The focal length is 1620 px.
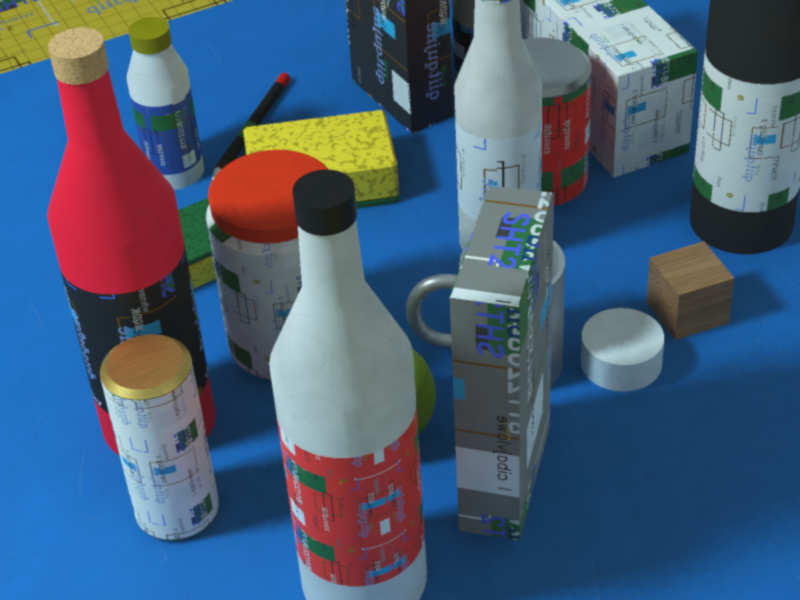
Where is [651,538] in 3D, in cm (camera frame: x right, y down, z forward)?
(15.4, 14.6, 99.2)

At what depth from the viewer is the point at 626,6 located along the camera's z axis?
125.2cm

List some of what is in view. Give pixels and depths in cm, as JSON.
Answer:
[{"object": "bottle", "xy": [163, 103], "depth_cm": 121.2}, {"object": "pen", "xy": [252, 121], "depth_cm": 131.3}]

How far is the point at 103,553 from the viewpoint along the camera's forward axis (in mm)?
1005

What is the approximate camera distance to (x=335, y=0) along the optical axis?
1.46m

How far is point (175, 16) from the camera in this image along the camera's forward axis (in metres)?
2.96

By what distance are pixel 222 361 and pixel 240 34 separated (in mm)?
407

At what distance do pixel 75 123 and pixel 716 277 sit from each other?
450 mm

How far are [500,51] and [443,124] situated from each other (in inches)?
9.57

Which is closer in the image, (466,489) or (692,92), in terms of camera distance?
(466,489)

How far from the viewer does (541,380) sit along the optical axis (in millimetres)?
991

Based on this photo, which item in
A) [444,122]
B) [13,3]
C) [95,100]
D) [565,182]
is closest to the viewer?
[95,100]

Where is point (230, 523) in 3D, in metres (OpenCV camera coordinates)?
(-0.106, 0.140, 1.018)

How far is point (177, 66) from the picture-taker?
120.8 cm

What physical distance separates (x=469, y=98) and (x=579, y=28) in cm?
18.0

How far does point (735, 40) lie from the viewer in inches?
41.90

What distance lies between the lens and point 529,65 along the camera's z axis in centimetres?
109.0

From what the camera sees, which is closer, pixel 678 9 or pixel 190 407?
pixel 190 407
